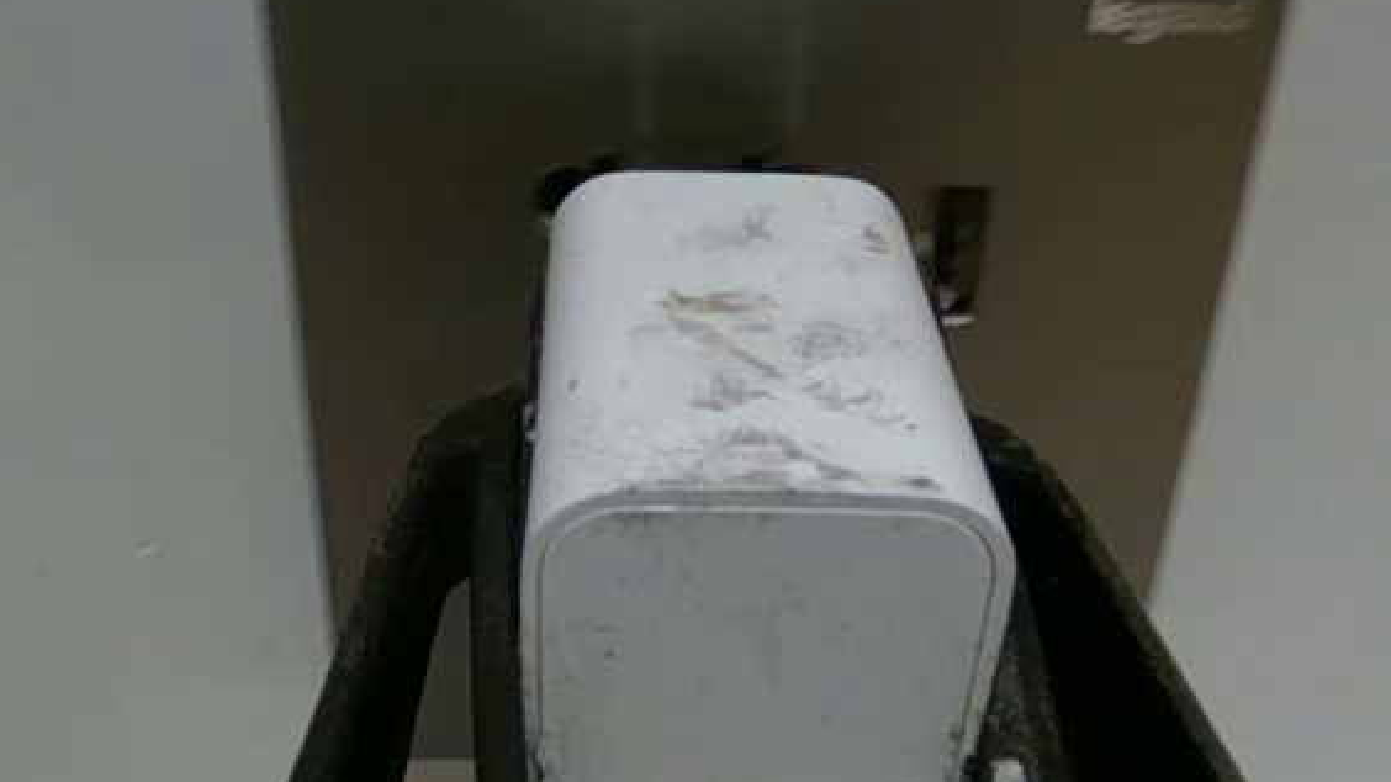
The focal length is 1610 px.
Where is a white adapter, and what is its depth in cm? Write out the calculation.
Location: (755, 647)
Edge pixels: (522, 636), (1002, 647)
Size in the image = √((1002 − 522)² + (647 − 636)²) = 480 px
Actual size ≈ 3.0 cm
Depth = focal length × actual size ÷ size in the image = 1610 × 3.0 ÷ 480 = 10.1 cm
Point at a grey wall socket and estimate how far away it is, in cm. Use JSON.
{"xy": [484, 104], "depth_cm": 13.3}
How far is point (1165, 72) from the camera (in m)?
0.13
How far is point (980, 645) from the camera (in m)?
0.10
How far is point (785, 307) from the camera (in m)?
0.11
